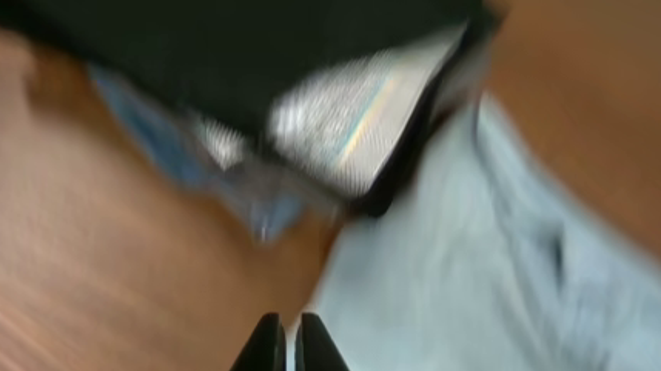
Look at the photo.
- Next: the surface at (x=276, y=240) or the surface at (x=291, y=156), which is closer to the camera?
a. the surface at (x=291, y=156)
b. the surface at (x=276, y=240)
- a
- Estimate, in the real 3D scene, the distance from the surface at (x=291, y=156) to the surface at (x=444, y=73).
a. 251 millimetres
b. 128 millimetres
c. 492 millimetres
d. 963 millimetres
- b
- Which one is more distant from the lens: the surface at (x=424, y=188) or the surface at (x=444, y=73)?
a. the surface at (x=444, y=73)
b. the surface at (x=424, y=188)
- b
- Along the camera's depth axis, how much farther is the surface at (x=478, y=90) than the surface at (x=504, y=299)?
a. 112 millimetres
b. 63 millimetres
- b
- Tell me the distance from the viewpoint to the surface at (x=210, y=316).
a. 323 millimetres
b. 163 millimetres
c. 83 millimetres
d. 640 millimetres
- a
